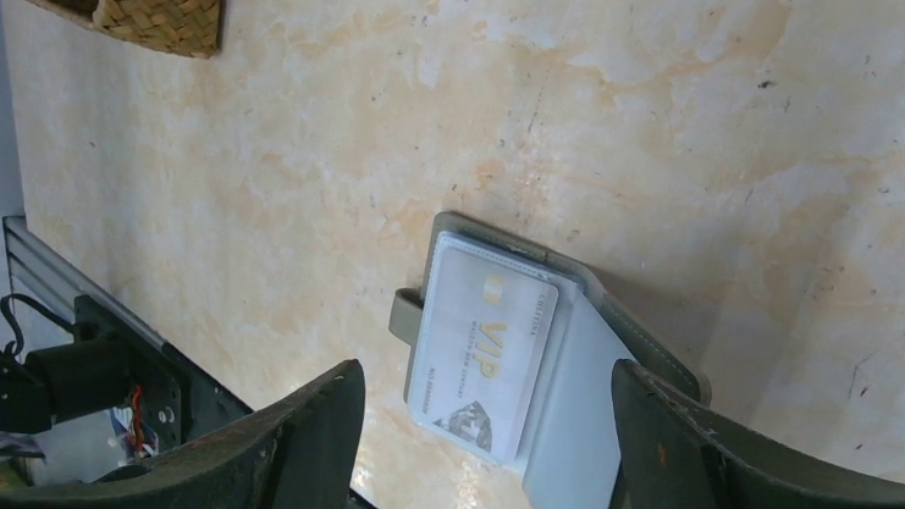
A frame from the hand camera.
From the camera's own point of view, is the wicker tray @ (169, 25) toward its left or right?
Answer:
left
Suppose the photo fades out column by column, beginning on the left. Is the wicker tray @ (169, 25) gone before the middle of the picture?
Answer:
yes
